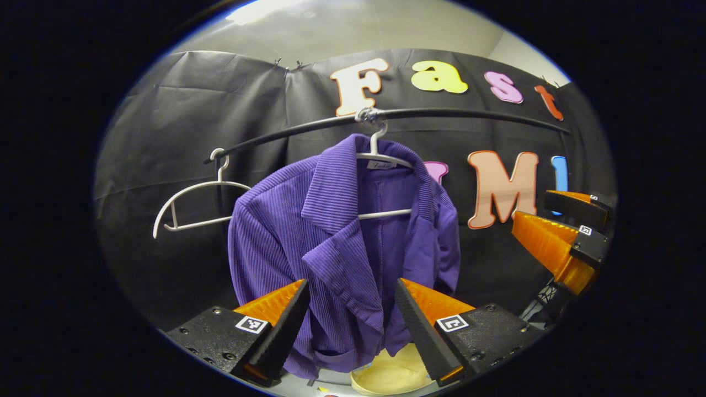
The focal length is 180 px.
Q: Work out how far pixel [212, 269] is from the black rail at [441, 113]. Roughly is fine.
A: approximately 70cm
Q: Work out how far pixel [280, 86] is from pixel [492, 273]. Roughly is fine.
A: approximately 131cm
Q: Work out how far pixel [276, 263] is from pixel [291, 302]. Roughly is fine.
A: approximately 8cm
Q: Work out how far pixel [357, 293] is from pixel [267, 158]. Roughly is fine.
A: approximately 60cm
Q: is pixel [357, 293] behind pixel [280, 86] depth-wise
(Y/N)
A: N
